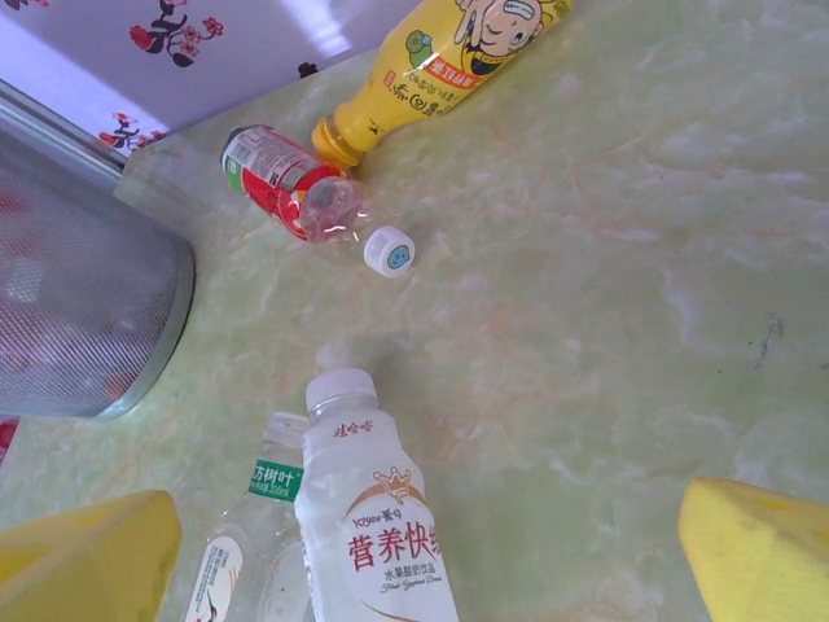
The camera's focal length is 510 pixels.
Input: If you cut out the red-labelled bottle at (x=286, y=182) and the yellow bottle at (x=441, y=66) and pasted them in a row reversing their left-to-right order, which would be leftmost, the red-labelled bottle at (x=286, y=182) or the yellow bottle at (x=441, y=66)?
Output: the yellow bottle
Input: Is the red-labelled bottle at (x=286, y=182)'s center x pixel coordinate greater than the yellow bottle at (x=441, y=66)'s?
Output: no
